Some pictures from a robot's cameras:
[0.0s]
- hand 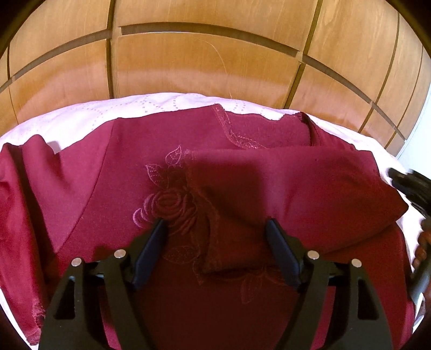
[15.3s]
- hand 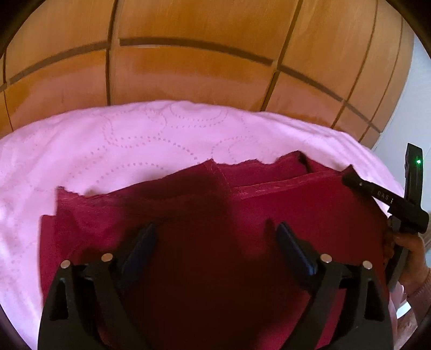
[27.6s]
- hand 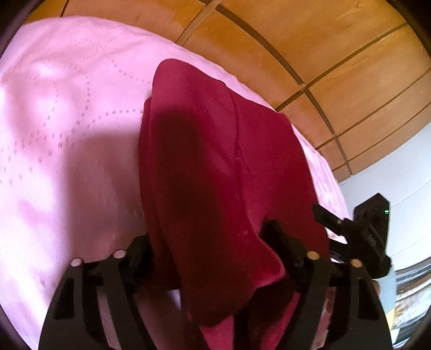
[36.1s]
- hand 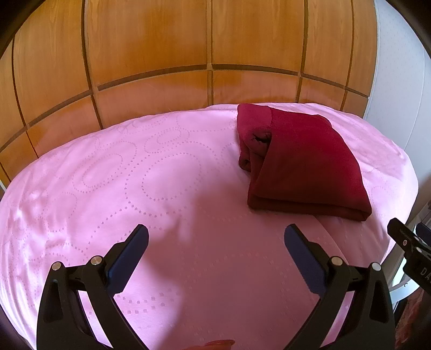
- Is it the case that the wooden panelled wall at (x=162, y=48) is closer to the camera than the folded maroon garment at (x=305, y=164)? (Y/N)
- N
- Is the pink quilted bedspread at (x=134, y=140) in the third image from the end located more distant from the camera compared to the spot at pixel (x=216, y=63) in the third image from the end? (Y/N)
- N
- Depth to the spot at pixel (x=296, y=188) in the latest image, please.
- 7.2 inches
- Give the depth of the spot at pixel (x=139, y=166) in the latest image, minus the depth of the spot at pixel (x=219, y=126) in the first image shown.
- 4.1 inches
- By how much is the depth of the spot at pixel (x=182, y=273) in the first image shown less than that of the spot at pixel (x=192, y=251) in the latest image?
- 3.4 inches
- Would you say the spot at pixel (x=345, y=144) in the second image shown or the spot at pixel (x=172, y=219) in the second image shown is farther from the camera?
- the spot at pixel (x=345, y=144) in the second image shown
